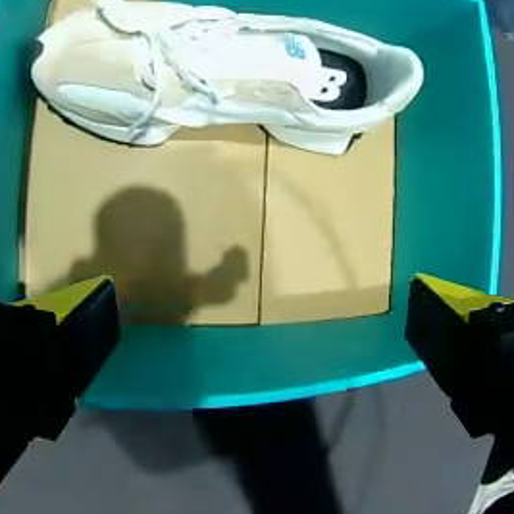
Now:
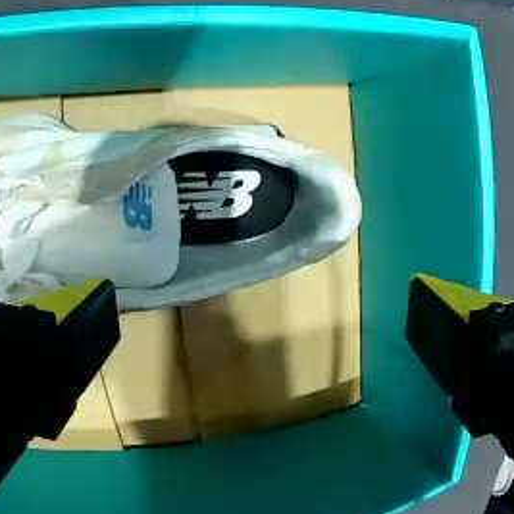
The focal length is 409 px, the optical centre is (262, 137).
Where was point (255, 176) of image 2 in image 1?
[343, 75]
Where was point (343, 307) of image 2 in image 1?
[382, 213]
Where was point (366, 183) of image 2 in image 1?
[404, 115]
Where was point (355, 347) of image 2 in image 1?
[388, 253]
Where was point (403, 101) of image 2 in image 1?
[434, 50]
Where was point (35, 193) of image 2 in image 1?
[230, 26]
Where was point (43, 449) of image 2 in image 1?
hidden
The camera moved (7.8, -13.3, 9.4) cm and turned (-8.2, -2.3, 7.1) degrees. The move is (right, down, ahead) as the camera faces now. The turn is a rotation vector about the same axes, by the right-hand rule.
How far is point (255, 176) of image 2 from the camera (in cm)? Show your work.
Same point in image 1: (343, 75)
Lens distortion: small
Without the rotation = (343, 75) rotated by (8.2, 2.3, -7.1) degrees = (351, 2)
Disparity in y = 2 − 176 = -174 px
Pixels from centre = 2 − 137 = -135 px
Depth = (focal length × move down − pixels from centre × move ahead) / disparity = (409 × (-13.3) − (-135) × 9.4) / (-174) = (-5439.7 − (-1269)) / (-174) = -4170.7 / (-174) = 24.0 cm
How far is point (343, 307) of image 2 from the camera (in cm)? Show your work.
Same point in image 1: (382, 213)
Lens distortion: too large to triangulate
Depth by eye ≈ 30.4 cm
